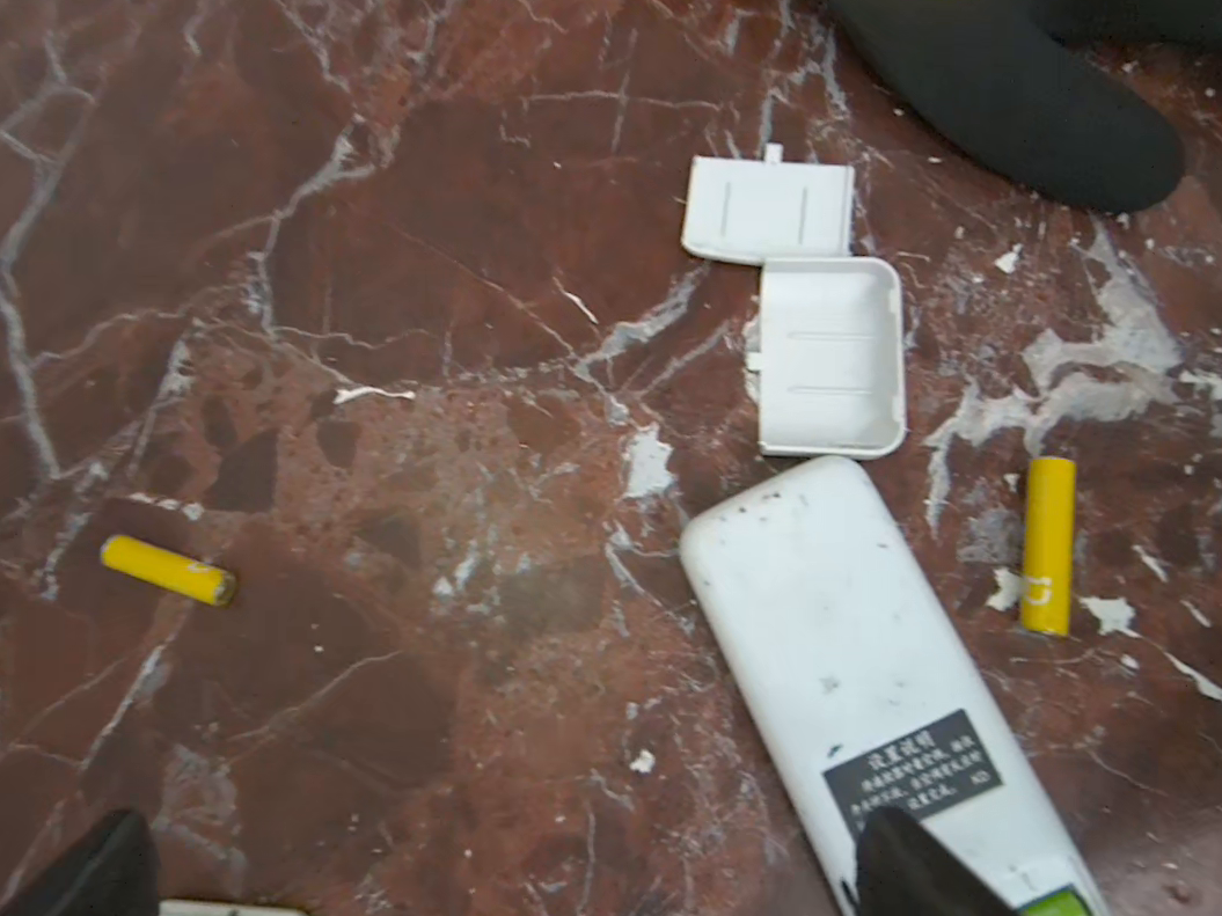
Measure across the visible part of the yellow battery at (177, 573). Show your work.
Physical span ≈ 4.7 cm
Opposite edges: (101, 547), (234, 593)
Span in the image = √((234 − 101)² + (593 − 547)²) = 141 px
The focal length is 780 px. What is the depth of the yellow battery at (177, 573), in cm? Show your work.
Depth = focal length × physical span / span in the image = 780 × 4.7 / 141 = 26.0 cm
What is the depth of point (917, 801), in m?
0.19
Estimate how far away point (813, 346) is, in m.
0.23
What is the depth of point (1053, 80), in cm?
21.9
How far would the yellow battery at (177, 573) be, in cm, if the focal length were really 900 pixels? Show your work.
Depth = focal length × physical span / span in the image = 900 × 4.7 / 141 = 30.0 cm
